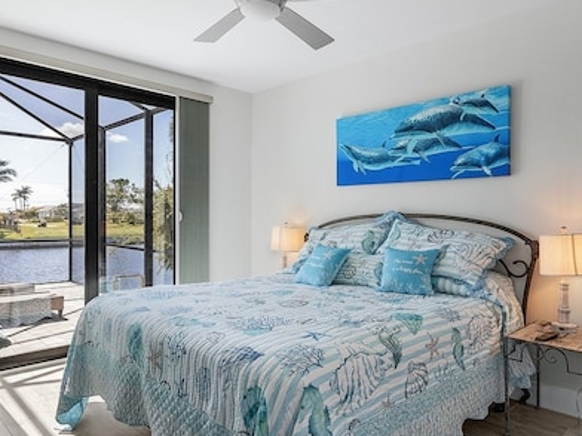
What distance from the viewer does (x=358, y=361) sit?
1.79 meters

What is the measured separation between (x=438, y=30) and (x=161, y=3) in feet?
6.52

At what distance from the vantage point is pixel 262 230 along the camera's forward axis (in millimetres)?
5093

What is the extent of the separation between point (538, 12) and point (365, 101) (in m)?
1.50

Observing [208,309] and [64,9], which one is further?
[64,9]

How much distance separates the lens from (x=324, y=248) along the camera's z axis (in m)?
3.42

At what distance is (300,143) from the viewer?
4.64 meters

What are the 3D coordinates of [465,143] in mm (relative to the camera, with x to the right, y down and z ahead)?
(1288, -552, 3271)

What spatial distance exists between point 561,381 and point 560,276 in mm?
698

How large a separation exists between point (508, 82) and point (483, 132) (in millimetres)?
381

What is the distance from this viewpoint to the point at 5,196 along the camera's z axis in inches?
149

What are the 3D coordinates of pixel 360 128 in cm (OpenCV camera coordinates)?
(61, -79, 397)

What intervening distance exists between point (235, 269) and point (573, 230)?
3363 millimetres

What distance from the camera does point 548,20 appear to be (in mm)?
2875

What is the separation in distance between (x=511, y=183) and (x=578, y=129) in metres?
0.53

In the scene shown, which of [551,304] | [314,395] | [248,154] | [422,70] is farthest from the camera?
[248,154]

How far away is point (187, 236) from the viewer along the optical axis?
4719 millimetres

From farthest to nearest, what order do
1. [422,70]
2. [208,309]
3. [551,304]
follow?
[422,70] > [551,304] > [208,309]

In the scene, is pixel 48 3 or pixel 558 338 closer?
pixel 558 338

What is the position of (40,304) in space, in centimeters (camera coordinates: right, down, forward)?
(-209, 73, 406)

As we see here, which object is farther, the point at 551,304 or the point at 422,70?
the point at 422,70

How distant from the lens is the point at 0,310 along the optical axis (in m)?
3.85

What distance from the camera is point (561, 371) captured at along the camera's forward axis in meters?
2.81
